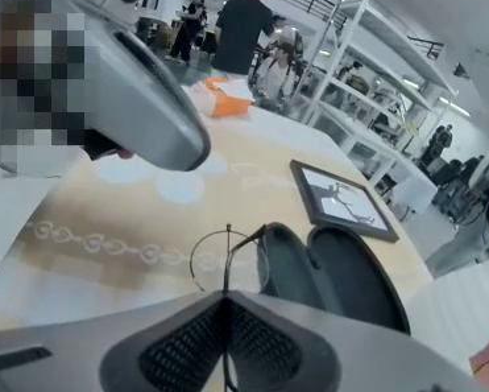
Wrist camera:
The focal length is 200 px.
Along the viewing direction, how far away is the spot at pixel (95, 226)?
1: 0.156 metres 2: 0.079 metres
1

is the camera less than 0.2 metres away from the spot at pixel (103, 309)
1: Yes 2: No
1

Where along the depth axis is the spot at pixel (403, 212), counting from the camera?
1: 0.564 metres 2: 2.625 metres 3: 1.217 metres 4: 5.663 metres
2

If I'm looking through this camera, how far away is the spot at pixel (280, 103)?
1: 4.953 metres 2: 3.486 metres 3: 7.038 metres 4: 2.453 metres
4

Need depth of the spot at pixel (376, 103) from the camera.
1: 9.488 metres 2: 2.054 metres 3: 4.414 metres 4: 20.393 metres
2

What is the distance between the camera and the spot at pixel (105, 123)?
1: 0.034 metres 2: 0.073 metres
2

